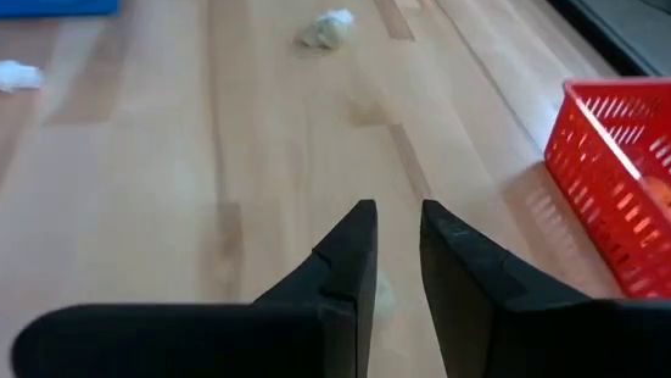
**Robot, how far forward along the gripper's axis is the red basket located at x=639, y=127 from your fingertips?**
For the fingertips to be even with the red basket located at x=639, y=127, the arm must advance 0.174 meters.

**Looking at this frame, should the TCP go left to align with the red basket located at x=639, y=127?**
No

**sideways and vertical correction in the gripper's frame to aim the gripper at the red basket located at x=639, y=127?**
The alignment correction needed for the red basket located at x=639, y=127 in the end effector's frame is 0.183 meters right and 0.024 meters down.

